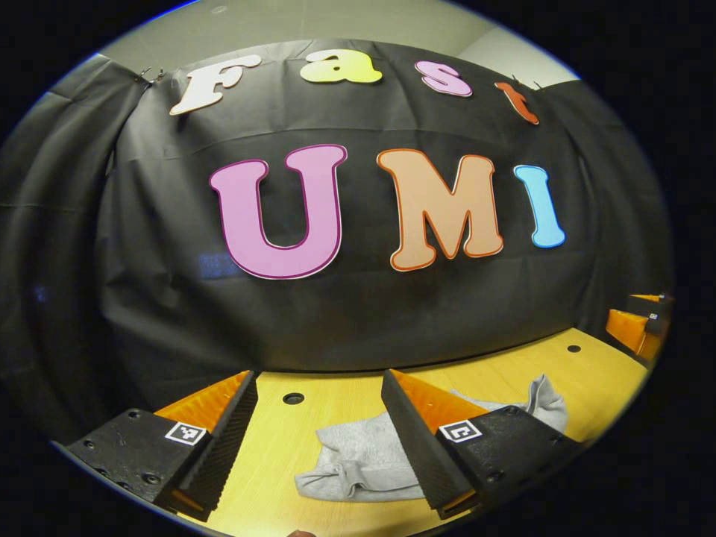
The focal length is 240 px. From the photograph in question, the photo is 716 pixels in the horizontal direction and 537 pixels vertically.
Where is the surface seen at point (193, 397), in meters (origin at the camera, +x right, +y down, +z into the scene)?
(-0.079, 0.075, 0.082)

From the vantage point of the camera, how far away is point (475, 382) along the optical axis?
1.587 feet

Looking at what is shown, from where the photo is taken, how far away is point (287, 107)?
1.460 ft

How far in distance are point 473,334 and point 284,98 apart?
0.845 meters

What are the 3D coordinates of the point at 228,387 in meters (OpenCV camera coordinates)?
(-0.069, 0.076, 0.103)

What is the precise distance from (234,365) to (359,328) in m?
0.350

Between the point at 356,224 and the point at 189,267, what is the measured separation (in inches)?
15.68

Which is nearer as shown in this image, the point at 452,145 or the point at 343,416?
the point at 343,416

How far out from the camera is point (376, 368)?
569mm

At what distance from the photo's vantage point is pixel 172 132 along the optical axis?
0.399m

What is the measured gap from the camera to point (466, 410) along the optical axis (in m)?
0.084

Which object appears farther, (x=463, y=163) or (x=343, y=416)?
(x=463, y=163)

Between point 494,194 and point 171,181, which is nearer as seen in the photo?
point 171,181

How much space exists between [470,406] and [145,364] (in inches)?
28.88

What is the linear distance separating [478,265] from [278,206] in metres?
0.492

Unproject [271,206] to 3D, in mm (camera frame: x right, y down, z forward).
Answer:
(-178, -151, 462)

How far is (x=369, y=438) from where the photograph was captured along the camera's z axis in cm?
34.9

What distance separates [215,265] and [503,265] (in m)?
0.701

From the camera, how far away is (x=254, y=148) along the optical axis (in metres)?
0.442

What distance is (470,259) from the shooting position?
543 mm

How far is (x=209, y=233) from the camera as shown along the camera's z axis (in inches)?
17.79
